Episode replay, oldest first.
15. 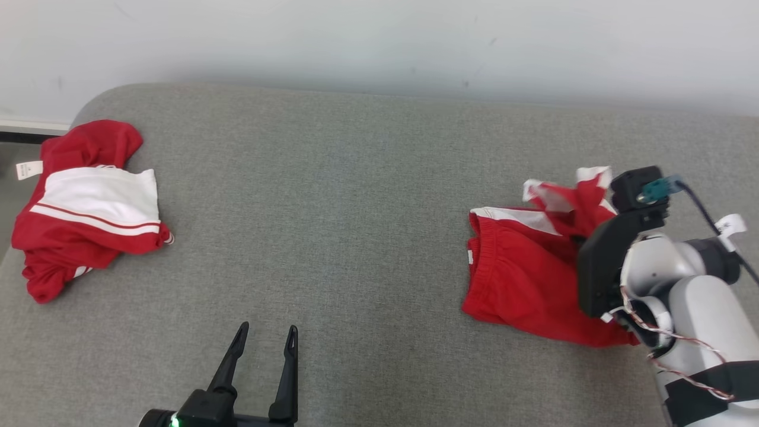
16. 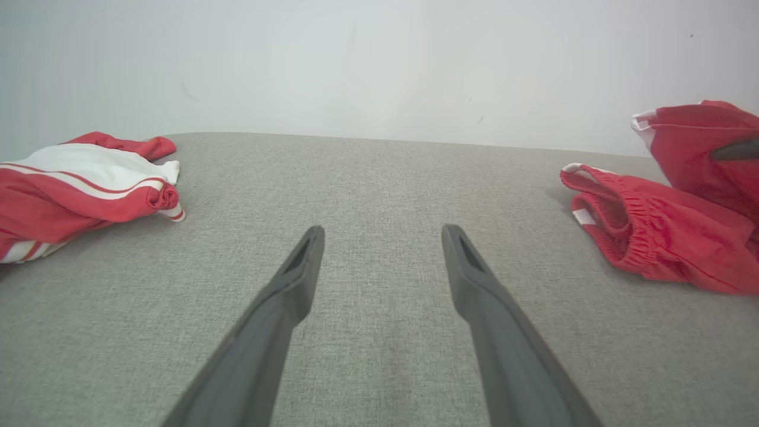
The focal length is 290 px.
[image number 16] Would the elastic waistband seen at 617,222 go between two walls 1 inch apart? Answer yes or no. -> No.
